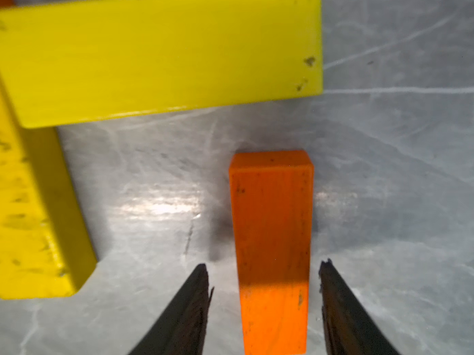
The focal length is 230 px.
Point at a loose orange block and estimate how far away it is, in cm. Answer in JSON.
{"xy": [271, 222], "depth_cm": 8.2}
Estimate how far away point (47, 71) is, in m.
0.064
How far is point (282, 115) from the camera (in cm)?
8.5
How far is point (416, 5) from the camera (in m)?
0.075
